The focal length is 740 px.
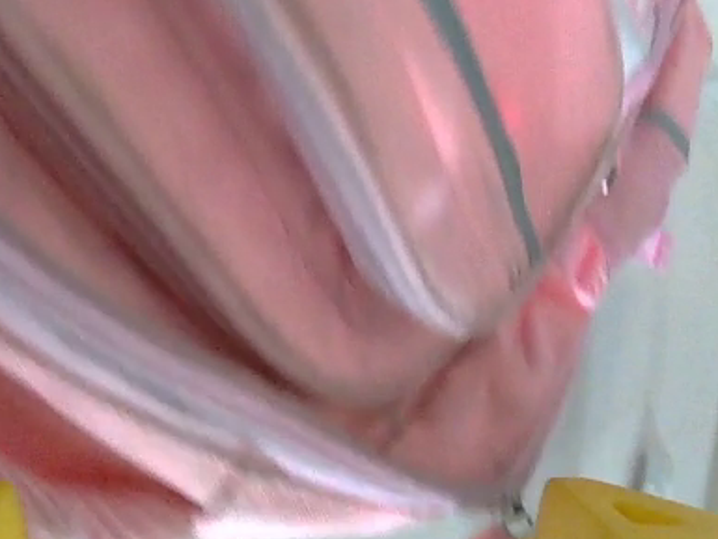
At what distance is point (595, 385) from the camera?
0.47 m

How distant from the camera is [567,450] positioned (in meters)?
0.45

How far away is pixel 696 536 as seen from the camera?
8.0cm

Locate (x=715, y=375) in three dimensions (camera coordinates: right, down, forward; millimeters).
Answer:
(308, 92, 682)

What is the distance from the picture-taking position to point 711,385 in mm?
679

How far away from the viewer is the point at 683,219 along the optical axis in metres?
0.58

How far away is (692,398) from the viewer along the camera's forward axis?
0.64 metres

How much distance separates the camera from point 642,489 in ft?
1.81

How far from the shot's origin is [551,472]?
428 millimetres

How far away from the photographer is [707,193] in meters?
0.63
